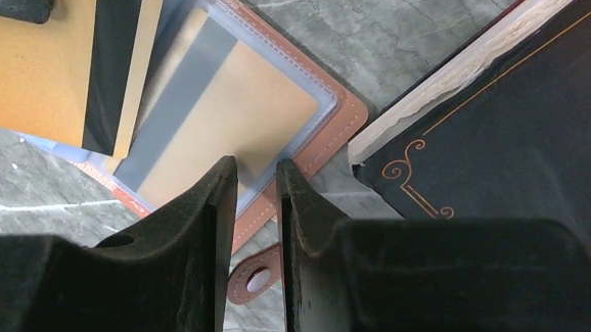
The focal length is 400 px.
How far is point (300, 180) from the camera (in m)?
0.12
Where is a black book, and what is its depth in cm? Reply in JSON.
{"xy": [487, 139], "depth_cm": 11.8}
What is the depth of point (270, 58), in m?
0.14
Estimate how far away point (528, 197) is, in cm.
12.4
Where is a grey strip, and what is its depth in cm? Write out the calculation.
Location: (210, 49)
Endpoints: (160, 97), (188, 115)
Span in pixels = sqrt((188 - 160)**2 + (115 - 97)**2) = 33 px
True span ~ 1.2 cm
Distance = focal length * true span / span in pixels = 400 * 1.2 / 33 = 14.5 cm
